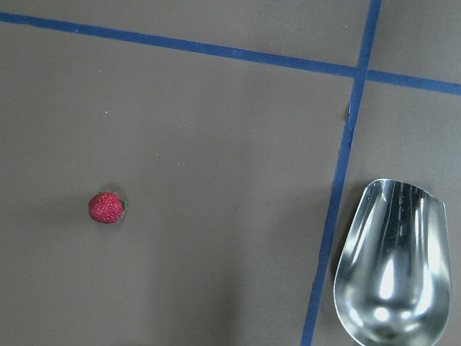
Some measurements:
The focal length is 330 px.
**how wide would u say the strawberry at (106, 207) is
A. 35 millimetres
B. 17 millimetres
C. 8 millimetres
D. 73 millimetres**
A

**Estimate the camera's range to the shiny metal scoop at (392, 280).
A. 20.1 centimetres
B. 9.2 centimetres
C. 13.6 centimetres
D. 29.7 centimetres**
D

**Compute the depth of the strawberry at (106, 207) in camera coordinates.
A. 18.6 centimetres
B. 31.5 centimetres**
B

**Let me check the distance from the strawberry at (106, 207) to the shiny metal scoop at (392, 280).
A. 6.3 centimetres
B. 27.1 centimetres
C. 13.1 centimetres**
B

